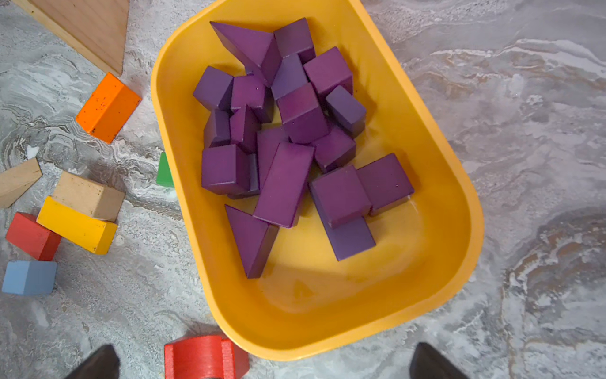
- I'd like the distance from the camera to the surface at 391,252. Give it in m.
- 0.229 meters
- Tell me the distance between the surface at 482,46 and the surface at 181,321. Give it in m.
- 0.323 meters
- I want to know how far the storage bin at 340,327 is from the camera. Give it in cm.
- 17.7 centimeters
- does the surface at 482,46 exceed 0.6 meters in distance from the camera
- No
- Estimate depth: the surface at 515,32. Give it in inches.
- 10.1 inches
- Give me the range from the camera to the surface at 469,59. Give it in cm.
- 25.7 centimeters
